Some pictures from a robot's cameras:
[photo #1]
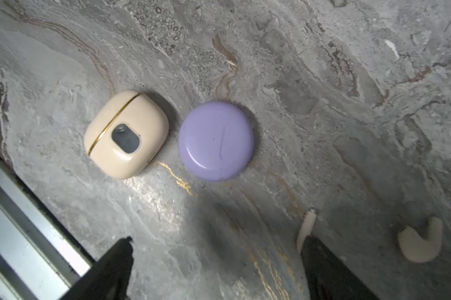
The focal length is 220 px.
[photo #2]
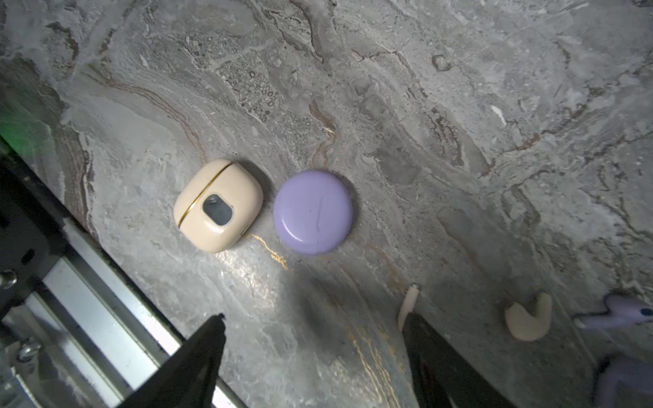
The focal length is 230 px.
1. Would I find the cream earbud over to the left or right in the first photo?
right
